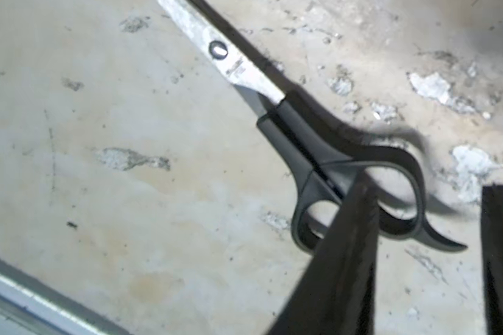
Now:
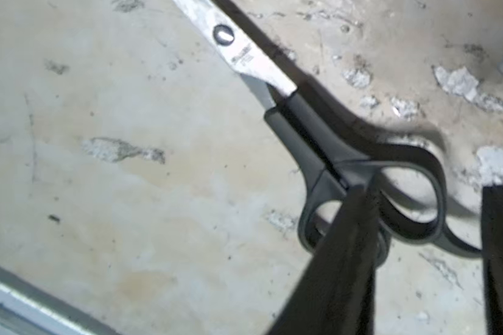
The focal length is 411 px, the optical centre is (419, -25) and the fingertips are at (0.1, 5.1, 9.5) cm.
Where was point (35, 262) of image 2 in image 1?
[54, 266]
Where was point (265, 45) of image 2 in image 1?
[255, 58]
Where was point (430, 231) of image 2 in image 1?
[410, 227]
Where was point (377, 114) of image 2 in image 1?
[359, 119]
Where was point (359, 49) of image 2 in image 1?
[340, 58]
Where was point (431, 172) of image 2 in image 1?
[410, 171]
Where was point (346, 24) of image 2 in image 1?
[328, 36]
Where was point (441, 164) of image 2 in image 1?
[419, 164]
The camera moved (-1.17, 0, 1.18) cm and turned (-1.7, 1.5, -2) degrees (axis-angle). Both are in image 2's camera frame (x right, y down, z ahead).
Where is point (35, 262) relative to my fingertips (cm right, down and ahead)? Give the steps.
In image 1: (54, 266)
Lens distortion: small
With the camera's turn undone = (54, 266) rotated by (1.7, -1.5, 2) degrees = (32, 242)
Shift in y = 242 - 262 = -20 px
Pixels from centre = 242 - (-25) = 267 px
Depth = (focal length * move down - pixels from centre * move ahead) / shift = (411 * 0 - 267 * 1.18) / (-20) = (0 - 315.06) / (-20) = -315.06 / (-20) = 15.8 cm
Right of the camera ~ -14.9 cm
Down from the camera ~ 10.3 cm
Offset = (right, down, depth) - fingertips = (-14.9, 10.3, 15.8) - (0.1, 5.1, 9.5) = (-15.0, 5.2, 6.3) cm
Would the fingertips close on that exact spot? no
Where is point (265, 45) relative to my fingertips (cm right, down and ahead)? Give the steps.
In image 1: (255, 58)
Lens distortion: small
With the camera's turn undone = (255, 58) rotated by (1.7, -1.5, 2) degrees = (241, 40)
Shift in x = 241 - 265 = -24 px
Pixels from centre = 241 - 419 = -178 px
Depth = (focal length * move right - pixels from centre * move ahead) / shift = (411 * (-1.17) - (-178) * 1.18) / (-24) = (-480.87 - (-210.04)) / (-24) = -270.83 / (-24) = 11.3 cm
Right of the camera = (x - centre x) * depth / focal length = (265 - 419) * 11.3 / 411 = -4.2 cm
Down from the camera = (y - centre y) * depth / focal length = (45 - (-25)) * 11.3 / 411 = 1.9 cm
Offset = (right, down, depth) - fingertips = (-4.2, 1.9, 11.3) - (0.1, 5.1, 9.5) = (-4.3, -3.2, 1.8) cm
Would the fingertips close on that exact spot? no
